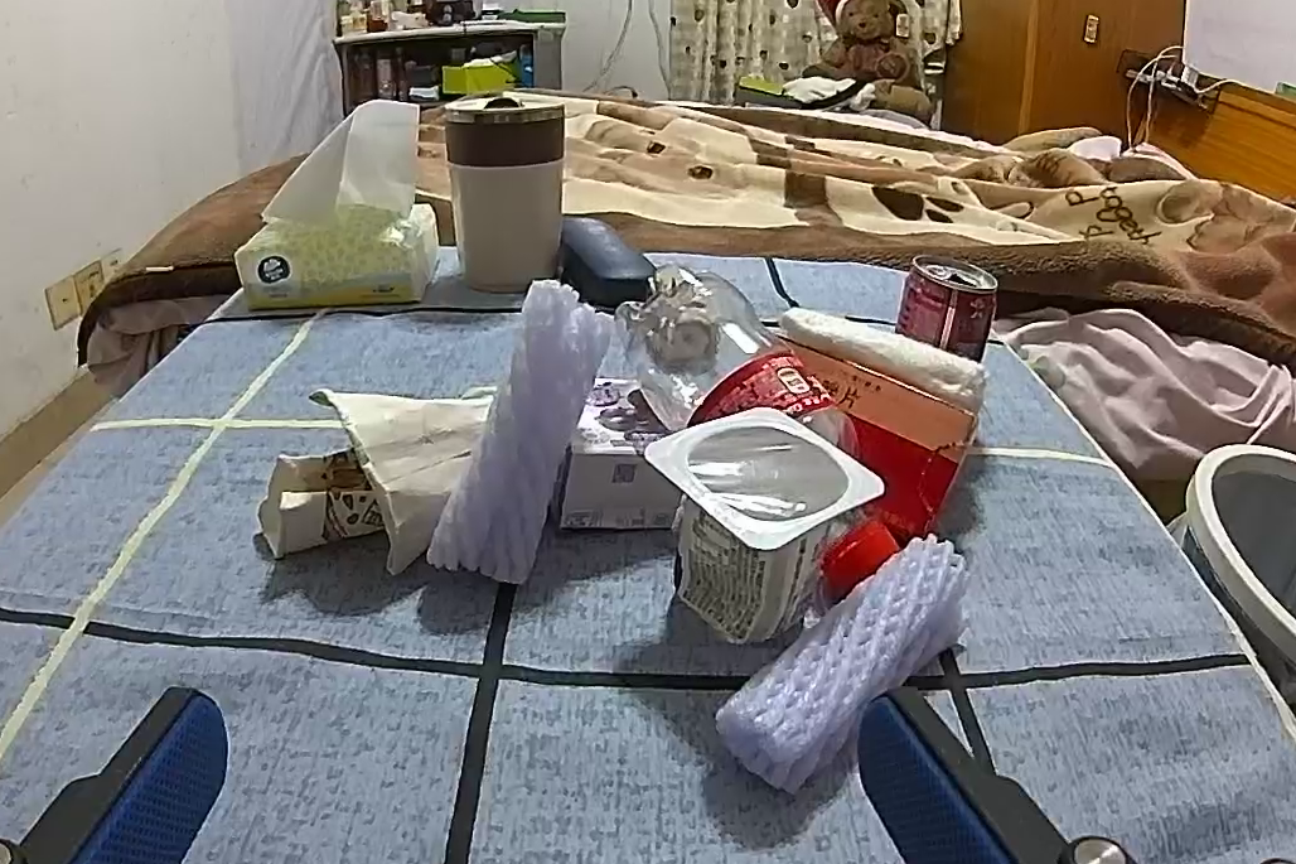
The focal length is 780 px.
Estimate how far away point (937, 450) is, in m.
0.292
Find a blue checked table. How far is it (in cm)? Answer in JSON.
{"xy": [304, 799], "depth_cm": 20.6}
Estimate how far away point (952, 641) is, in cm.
24.4
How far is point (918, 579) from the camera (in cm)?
23.5
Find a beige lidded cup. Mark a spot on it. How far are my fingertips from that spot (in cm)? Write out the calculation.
Where the fingertips would meet: at (545, 673), depth ≈ 13.1 cm
Beige lidded cup: at (506, 193), depth ≈ 51.1 cm
Ahead = object depth - fingertip depth = 51.1 - 13.1 = 38.0 cm
Right of the fingertips ≈ -2.8 cm
Down from the fingertips ≈ -22.6 cm
Distance = sqrt(ahead^2 + right^2 + down^2) = sqrt(38.0^2 + (-2.8)^2 + (-22.6)^2) = 44.3 cm
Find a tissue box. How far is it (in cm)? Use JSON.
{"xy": [335, 250], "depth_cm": 50.7}
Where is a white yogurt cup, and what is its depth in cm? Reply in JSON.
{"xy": [758, 527], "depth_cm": 22.3}
